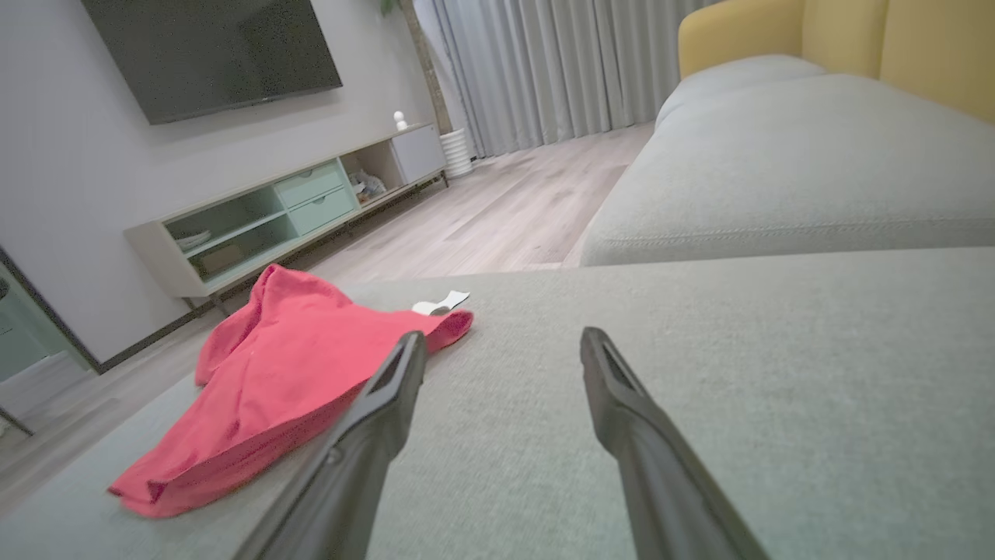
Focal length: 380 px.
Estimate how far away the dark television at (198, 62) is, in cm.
202.1
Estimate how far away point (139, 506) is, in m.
0.252
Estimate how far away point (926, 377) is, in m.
0.167
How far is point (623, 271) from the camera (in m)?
0.363
